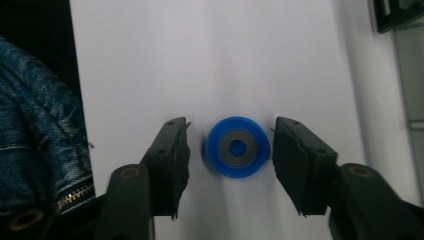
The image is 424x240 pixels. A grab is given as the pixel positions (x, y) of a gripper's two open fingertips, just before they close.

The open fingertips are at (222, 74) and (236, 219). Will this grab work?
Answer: Yes

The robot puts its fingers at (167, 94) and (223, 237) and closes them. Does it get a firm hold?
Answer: No

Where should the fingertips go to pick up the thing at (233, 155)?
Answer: [[193, 175], [280, 116]]

